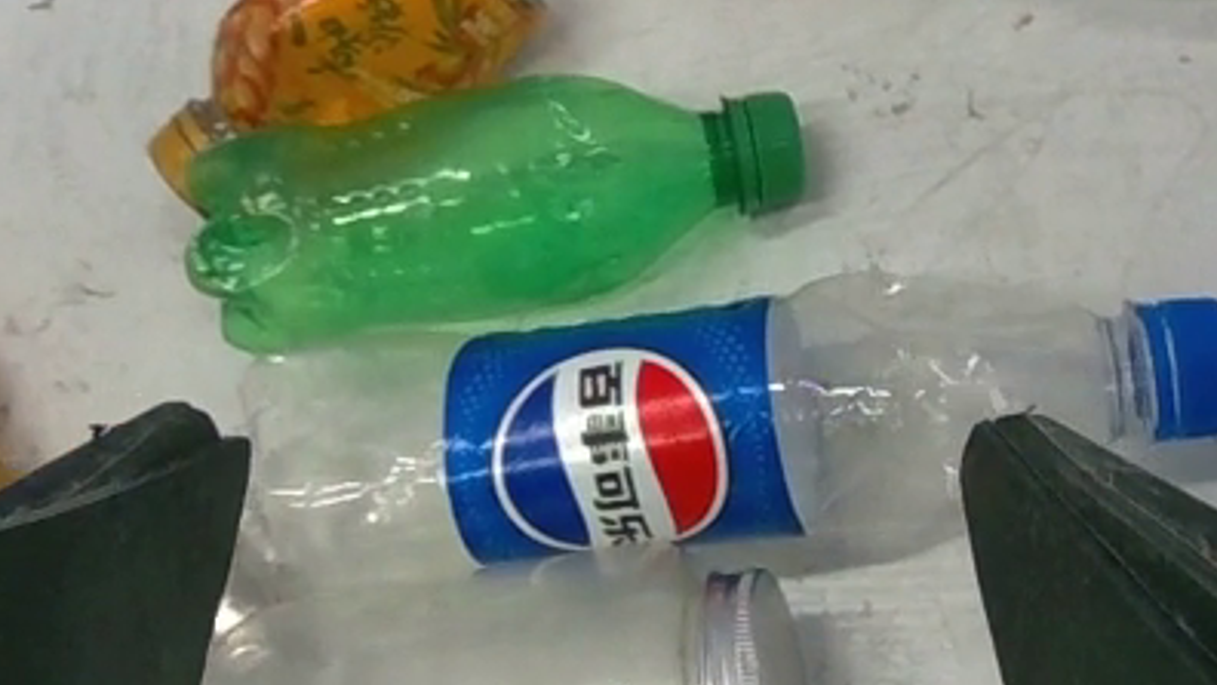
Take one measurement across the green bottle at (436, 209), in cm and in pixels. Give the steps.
True size: about 15.7 cm
Edge pixels: (189, 255), (799, 144)
Size in the image = sqrt((799 - 189)^2 + (255 - 144)^2) = 620 px
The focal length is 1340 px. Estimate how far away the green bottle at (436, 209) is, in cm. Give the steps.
Distance from the camera = focal length * true size / size in the image = 1340 * 15.7 / 620 = 33.9 cm
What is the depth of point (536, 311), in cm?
35.2
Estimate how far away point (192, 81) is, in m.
0.45
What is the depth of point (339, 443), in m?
0.32
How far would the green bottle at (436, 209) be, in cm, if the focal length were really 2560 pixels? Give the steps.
Distance from the camera = focal length * true size / size in the image = 2560 * 15.7 / 620 = 64.8 cm
